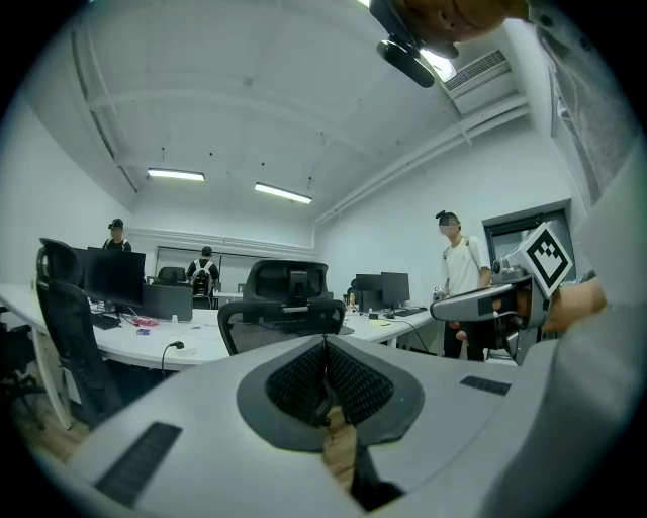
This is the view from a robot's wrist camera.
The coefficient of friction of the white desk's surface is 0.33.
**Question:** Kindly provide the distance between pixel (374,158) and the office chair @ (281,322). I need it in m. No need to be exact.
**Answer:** 3.2

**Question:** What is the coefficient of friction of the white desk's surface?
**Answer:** 0.33

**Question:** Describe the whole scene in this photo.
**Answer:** A fisheye view shows a white-walled office with desks, computer monitors and black mesh chairs. Several people wearing headgear are around the room, and one in a white T-shirt stands on the right. Gripper jaws with dark textured pads are in the foreground, and another device with a black-and-white square marker is on the right.

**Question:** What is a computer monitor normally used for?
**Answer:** It is used to display images and text from a computer.

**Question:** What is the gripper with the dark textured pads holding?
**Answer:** Nothing that can be seen

